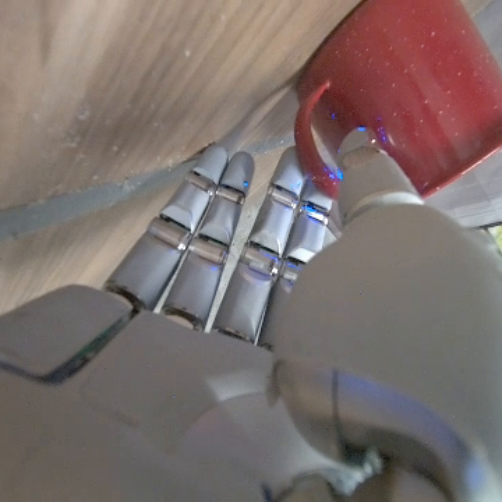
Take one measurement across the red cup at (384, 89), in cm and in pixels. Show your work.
Actual size ≈ 7.3 cm
Opposite edges: (338, 26), (452, 181)
Size in the image = √((452 − 338)² + (181 − 26)²) = 192 px
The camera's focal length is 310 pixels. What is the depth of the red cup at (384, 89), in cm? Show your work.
Distance from the camera = focal length × actual size ÷ size in the image = 310 × 7.3 ÷ 192 = 11.8 cm
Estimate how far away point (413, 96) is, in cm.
12.0
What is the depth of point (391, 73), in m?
0.121
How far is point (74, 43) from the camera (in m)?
0.059
